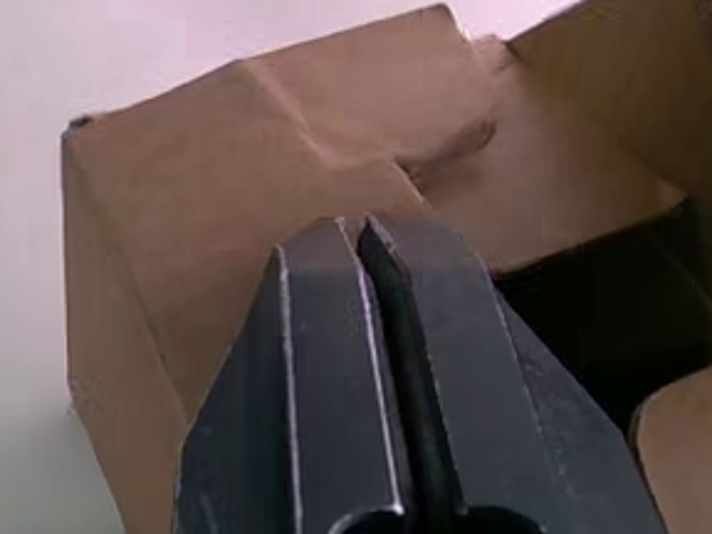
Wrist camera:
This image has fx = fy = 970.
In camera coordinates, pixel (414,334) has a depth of 7 cm.
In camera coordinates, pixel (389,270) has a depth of 8 cm.
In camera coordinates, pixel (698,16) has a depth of 11 cm.
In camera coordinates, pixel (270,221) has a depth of 11 cm.
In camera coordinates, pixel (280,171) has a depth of 11 cm.
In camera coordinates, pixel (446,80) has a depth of 13 cm.
